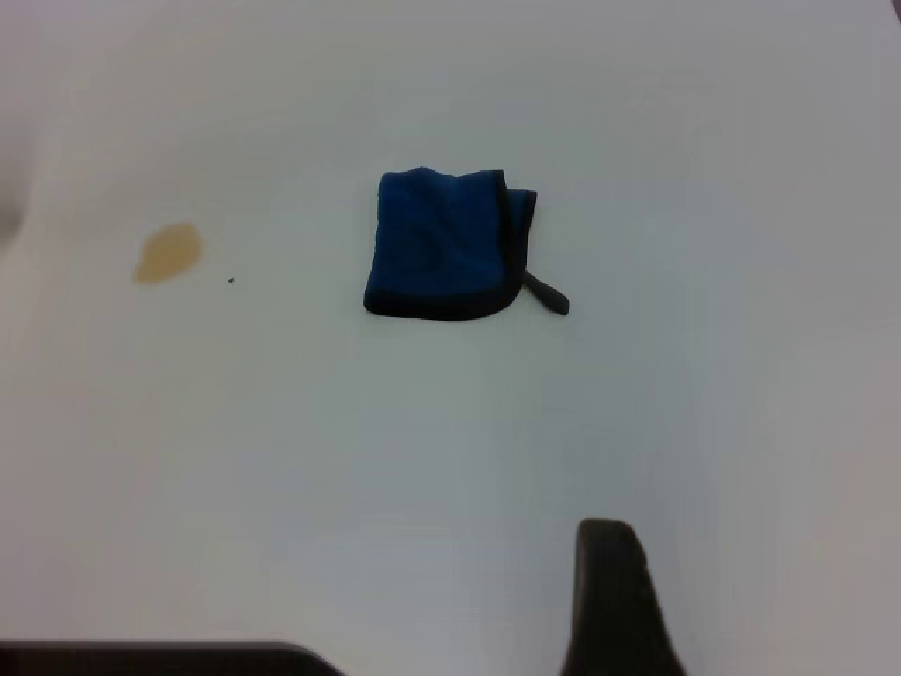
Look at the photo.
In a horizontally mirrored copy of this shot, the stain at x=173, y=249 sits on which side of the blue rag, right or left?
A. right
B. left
A.
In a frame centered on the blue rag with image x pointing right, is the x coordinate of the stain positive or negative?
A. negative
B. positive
A.
